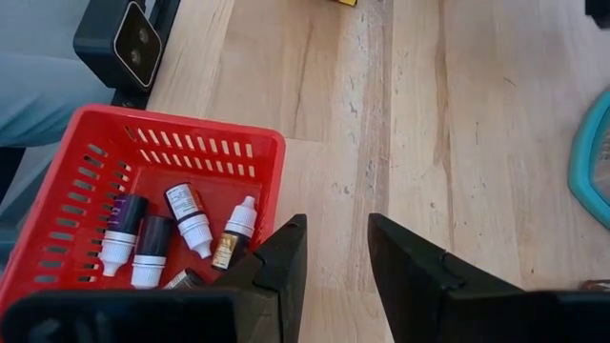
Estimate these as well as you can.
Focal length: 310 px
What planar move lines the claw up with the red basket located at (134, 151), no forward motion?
Left 120 millimeters, up 0 millimeters

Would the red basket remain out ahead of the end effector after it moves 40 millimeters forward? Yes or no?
Yes

